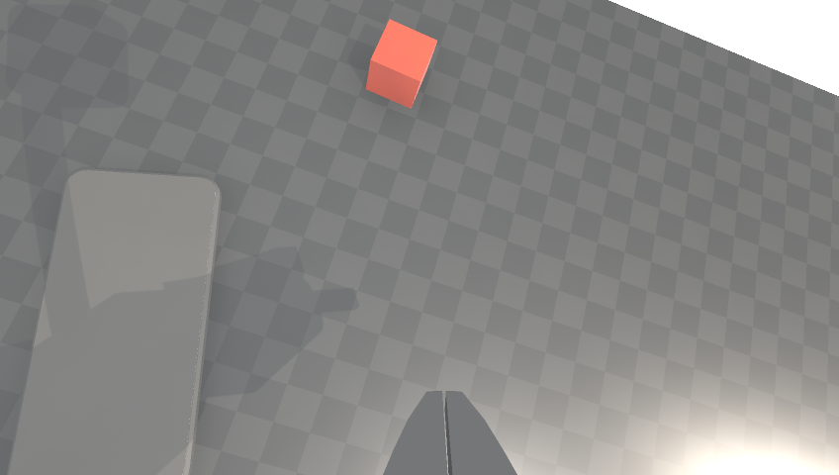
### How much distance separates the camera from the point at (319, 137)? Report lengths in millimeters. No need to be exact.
281

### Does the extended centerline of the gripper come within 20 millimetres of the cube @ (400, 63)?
No

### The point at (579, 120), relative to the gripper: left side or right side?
right

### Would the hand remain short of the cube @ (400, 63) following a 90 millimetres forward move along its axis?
Yes

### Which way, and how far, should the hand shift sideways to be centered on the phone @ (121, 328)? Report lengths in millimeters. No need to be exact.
left by 147

